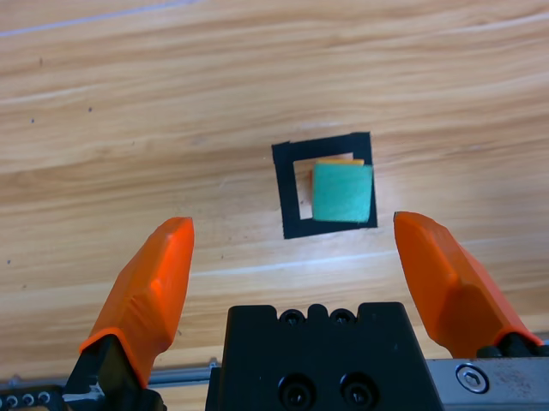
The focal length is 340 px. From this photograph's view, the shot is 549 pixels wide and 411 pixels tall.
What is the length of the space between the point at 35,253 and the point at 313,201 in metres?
0.334

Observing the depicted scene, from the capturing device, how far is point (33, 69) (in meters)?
0.357

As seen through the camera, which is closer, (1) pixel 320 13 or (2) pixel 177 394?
(1) pixel 320 13

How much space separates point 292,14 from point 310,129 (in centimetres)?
11.5

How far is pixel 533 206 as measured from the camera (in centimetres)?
35.0

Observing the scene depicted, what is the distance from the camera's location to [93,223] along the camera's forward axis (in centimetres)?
38.0

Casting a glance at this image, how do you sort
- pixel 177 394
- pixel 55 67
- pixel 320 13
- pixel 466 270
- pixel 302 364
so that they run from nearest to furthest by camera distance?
1. pixel 302 364
2. pixel 466 270
3. pixel 320 13
4. pixel 55 67
5. pixel 177 394

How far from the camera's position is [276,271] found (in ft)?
1.237

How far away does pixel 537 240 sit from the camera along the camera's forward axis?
0.355 metres

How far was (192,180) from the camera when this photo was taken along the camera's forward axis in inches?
14.41

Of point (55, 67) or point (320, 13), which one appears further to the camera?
point (55, 67)

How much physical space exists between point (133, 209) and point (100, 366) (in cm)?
32.7

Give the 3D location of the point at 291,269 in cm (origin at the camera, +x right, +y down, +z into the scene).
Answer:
(1.9, 6.8, 37.6)

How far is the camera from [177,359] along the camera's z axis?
40.1 centimetres

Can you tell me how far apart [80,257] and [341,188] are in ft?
1.014

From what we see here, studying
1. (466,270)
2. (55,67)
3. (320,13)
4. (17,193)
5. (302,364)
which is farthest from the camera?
(17,193)

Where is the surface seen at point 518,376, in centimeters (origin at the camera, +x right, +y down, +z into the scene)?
(4.9, 3.4, 6.7)

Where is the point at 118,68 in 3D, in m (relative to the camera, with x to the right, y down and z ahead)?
(-0.163, -0.147, 0.352)

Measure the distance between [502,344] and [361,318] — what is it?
0.037 metres

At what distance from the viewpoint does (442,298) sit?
0.331 ft

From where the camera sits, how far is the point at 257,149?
357mm

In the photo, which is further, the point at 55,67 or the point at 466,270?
the point at 55,67

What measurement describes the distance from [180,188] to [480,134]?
31.9 cm
